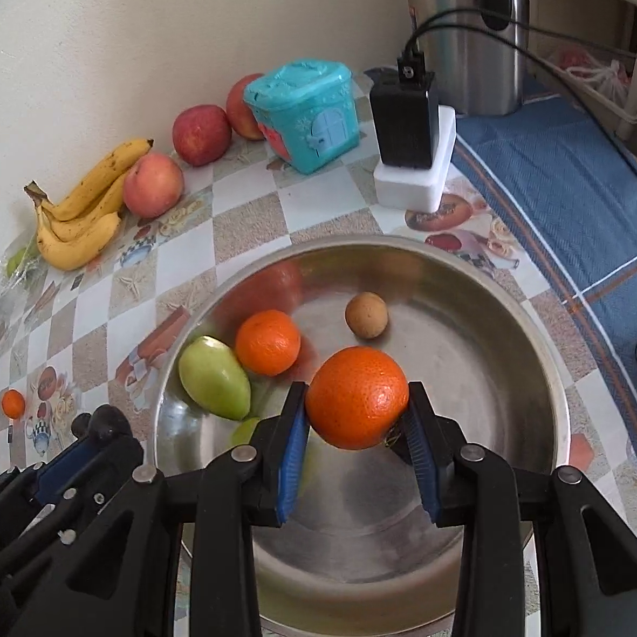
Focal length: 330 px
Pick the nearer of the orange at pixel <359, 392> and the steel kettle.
the orange
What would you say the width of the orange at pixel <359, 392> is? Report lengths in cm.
3.0 centimeters
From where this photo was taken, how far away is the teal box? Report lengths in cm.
22.2 centimeters
